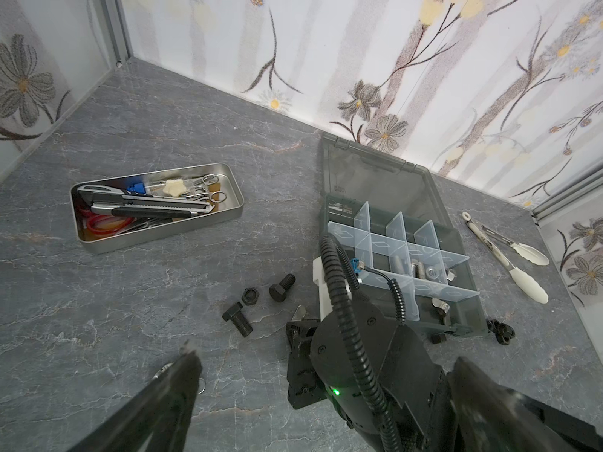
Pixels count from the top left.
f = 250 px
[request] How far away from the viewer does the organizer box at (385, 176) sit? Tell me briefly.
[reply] It's roughly 22.7 in from the lens.
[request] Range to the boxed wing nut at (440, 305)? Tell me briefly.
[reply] Approximately 17.0 in.
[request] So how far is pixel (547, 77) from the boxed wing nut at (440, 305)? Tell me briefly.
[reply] 20.3 in or so.
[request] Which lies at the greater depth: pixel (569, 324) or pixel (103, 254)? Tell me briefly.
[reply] I think pixel (569, 324).
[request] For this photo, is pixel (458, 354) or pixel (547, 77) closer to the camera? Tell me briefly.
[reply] Going with pixel (458, 354).
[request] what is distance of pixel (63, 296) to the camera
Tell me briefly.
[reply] About 12.3 in from the camera.
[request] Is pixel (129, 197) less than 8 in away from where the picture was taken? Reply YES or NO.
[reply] NO
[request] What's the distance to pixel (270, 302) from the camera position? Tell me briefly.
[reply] Approximately 14.6 in.
